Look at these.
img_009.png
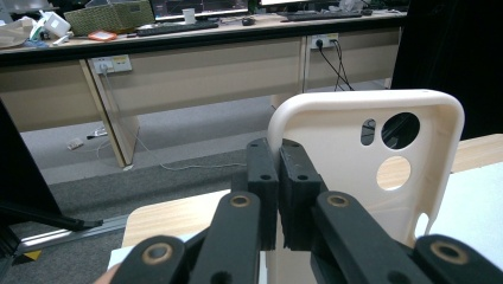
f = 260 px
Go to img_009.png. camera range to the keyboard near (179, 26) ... 4.7 ft
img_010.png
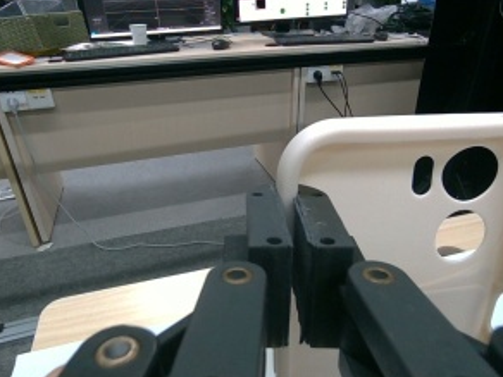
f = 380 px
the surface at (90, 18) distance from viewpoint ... 5.3 ft
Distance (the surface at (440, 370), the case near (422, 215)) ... 0.4 ft
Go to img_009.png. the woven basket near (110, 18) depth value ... 4.3 ft
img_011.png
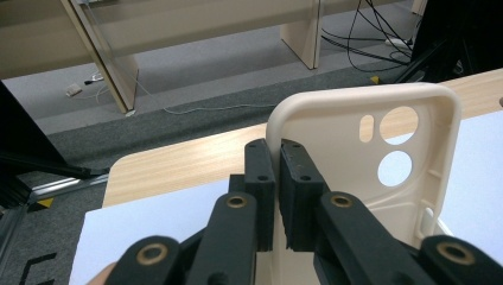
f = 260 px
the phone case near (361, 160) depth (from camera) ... 0.5 ft
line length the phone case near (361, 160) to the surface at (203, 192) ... 0.6 ft
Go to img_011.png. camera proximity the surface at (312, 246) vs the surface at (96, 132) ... the surface at (312, 246)
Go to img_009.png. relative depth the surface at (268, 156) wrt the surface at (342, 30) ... -3.2 ft
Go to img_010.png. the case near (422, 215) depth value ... 0.5 ft
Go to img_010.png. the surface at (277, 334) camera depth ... 0.3 ft
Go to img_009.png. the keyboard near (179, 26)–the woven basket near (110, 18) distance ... 1.1 ft
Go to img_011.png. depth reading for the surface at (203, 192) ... 0.9 ft
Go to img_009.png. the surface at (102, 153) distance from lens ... 5.7 ft
